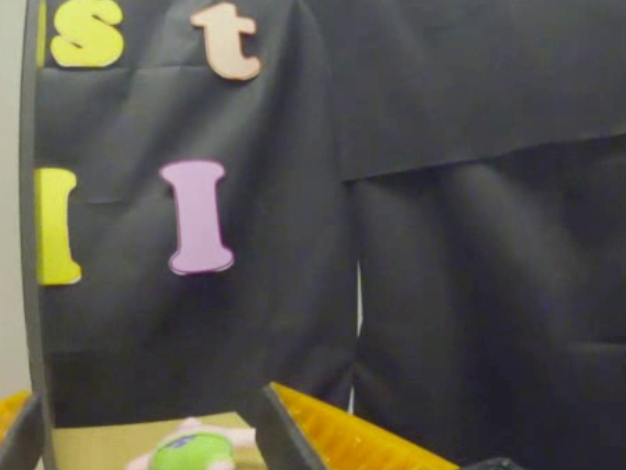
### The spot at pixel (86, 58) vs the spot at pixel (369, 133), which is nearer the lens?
the spot at pixel (86, 58)

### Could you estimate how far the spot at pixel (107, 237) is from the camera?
about 100.5 cm

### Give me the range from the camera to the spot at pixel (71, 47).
about 96.8 cm

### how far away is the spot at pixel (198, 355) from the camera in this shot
about 111.0 cm

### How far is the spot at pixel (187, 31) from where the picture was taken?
about 111.0 cm

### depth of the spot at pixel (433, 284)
about 114.8 cm

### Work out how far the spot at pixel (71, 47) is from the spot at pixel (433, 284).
about 119.8 cm

